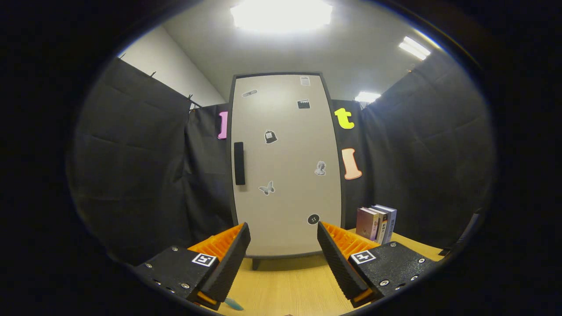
Operator: Does the tall beige cabinet measure less than 50 centimetres from side to side? Reply YES or NO.
Robot: YES
Operator: Give me the direct distance from the tall beige cabinet @ (x=285, y=166) to the black vertical handle @ (x=239, y=163). Give it in cm.
Robot: 13.8 centimetres
